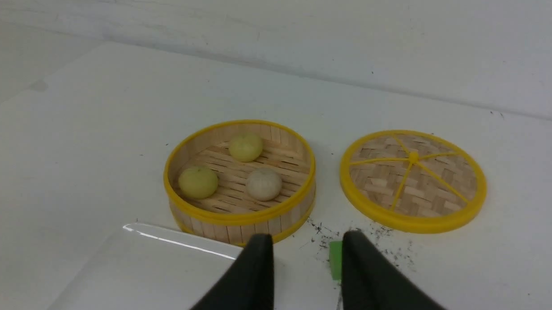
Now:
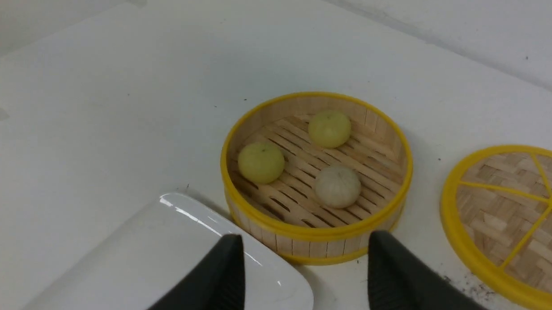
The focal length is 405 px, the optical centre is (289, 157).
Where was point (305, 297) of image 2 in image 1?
hidden
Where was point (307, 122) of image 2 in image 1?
[226, 148]
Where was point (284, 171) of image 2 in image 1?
[219, 185]
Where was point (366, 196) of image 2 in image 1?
[287, 187]
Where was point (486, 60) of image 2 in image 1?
[346, 81]
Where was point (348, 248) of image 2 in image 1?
[283, 224]
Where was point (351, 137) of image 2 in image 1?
[263, 150]
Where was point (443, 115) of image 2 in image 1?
[327, 123]
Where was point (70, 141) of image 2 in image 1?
[9, 211]
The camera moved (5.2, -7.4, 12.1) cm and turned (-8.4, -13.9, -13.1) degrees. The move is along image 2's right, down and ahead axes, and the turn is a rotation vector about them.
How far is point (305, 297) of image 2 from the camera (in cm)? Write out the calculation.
Same point in image 1: hidden, so can't triangulate
Depth ≈ 39.8 cm
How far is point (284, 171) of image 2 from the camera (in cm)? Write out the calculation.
Same point in image 1: (219, 185)
Lens distortion: small
Without the rotation = (219, 185) rotated by (8.4, 13.9, 13.1) degrees = (320, 121)
Parallax in y = 121 - 171 = -50 px
Pixels from centre = 121 - 157 = -36 px
Depth = (focal length × move down - pixels from centre × move ahead) / parallax = (405 × (-7.4) - (-36) × 12.1) / (-50) = (-2997 - (-435.6)) / (-50) = -2561.4 / (-50) = 51.2 cm
